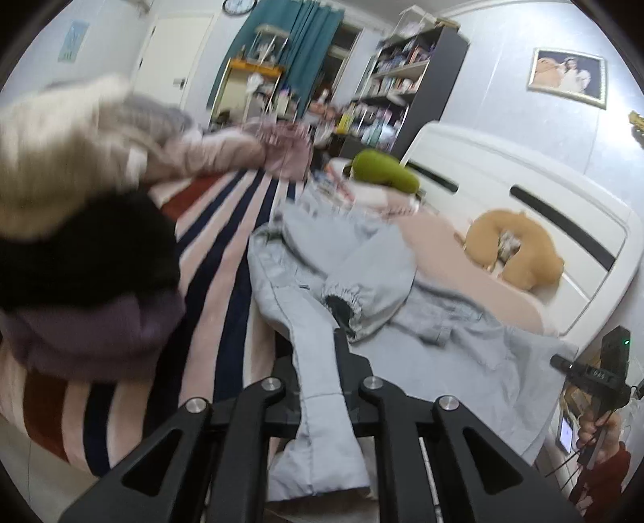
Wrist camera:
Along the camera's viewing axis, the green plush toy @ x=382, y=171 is 106.3 centimeters out.
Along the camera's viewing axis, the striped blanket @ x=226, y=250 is 45.3 centimeters out.
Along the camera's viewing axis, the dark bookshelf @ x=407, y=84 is 138.8 centimeters out.
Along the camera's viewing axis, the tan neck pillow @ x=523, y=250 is 60.3 centimeters out.
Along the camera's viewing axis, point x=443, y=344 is 39.8 centimeters out.
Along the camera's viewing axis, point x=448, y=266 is 62.9 centimeters out.
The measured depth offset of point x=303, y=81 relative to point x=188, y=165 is 161.1 centimeters.
